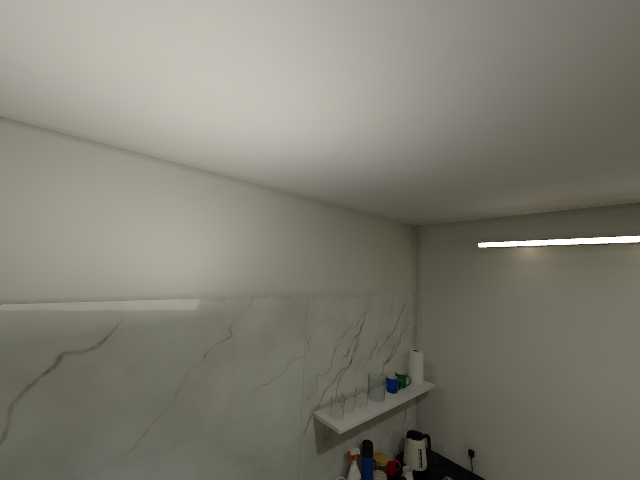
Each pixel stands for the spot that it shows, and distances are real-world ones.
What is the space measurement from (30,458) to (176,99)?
3.876 ft

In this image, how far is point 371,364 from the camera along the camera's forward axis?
6.293 feet

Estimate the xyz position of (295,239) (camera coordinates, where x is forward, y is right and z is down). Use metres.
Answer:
(1.563, -0.140, -0.003)

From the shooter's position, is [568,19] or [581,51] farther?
[581,51]

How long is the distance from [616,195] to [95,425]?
2.45 metres

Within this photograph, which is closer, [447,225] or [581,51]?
[581,51]

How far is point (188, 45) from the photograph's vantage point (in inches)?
21.49

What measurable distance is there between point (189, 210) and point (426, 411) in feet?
7.53

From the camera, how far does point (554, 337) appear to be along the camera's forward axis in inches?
64.90

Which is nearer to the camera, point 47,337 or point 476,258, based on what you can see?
point 47,337

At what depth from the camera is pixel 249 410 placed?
4.327 ft

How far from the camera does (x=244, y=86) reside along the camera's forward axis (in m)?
0.66

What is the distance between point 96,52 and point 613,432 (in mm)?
2600

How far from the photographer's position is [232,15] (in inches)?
18.76

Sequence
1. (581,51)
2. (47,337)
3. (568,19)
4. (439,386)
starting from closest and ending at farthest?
(568,19) < (581,51) < (47,337) < (439,386)

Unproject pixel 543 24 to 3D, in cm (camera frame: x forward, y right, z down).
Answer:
(46.8, 38.3, -36.9)

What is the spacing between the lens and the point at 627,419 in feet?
4.60

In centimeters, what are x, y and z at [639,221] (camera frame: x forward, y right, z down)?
(144.2, 168.8, -9.8)

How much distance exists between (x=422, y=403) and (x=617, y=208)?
1.85 m

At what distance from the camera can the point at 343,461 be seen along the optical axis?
1.70 metres

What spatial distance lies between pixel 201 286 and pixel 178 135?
633 millimetres

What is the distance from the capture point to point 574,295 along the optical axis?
1601 millimetres

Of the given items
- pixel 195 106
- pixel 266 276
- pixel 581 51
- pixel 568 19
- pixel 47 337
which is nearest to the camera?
pixel 568 19
